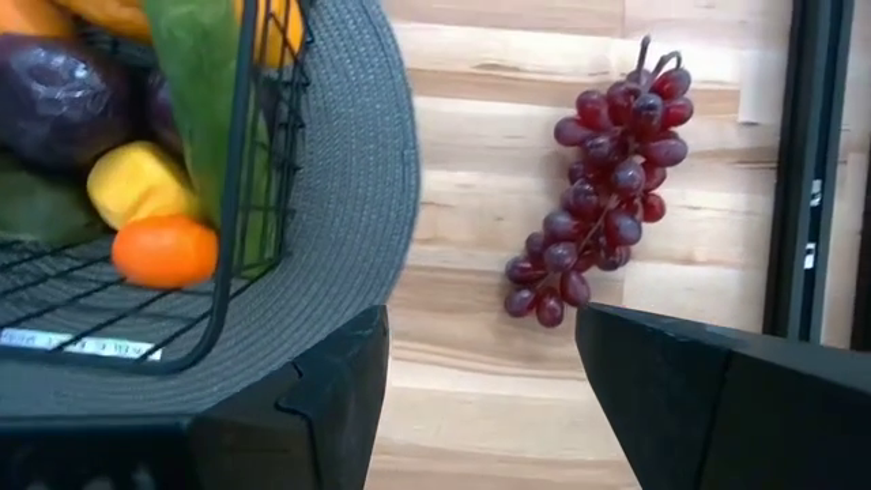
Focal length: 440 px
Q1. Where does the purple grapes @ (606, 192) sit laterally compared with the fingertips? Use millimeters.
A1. 77 millimeters to the right

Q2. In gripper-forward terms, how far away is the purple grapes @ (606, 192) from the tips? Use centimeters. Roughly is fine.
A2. approx. 14 centimeters

